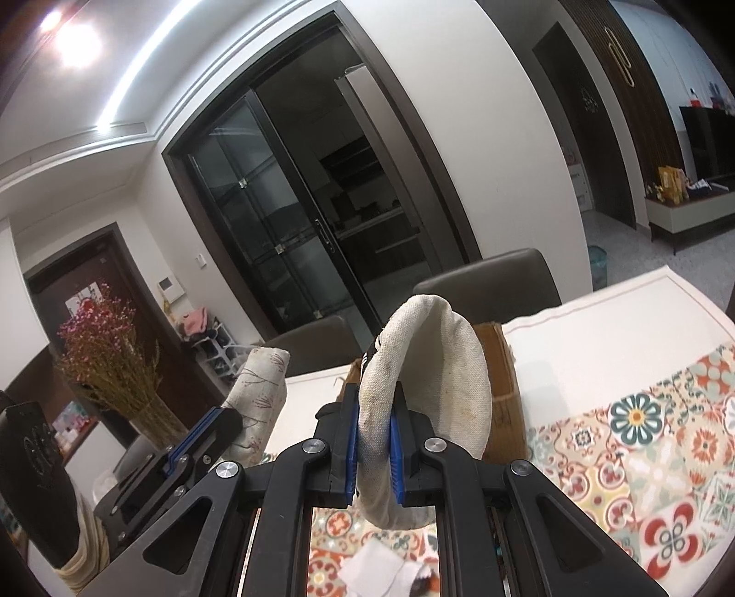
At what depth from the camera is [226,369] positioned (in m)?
1.99

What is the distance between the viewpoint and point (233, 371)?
1.96 m

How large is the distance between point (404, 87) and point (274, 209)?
1.04 metres

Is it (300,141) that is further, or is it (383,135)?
(300,141)

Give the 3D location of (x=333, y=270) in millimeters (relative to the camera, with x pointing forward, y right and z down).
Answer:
(1730, -237, -284)

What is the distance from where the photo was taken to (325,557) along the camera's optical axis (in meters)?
0.30

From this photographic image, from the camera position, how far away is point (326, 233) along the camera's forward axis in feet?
5.17

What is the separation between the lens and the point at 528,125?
940 millimetres

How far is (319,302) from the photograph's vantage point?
6.175 ft

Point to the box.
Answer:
[501,391]

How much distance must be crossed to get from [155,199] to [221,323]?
1.17 m

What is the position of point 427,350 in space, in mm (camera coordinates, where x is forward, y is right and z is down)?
(133, 27, 16)

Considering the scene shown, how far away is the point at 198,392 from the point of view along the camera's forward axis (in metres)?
1.90

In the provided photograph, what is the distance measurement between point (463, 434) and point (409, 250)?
3413 mm

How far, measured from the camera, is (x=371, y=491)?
95mm

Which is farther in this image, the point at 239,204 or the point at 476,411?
the point at 239,204

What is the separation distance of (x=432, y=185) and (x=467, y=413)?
4.919 feet

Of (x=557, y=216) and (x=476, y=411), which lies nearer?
(x=476, y=411)
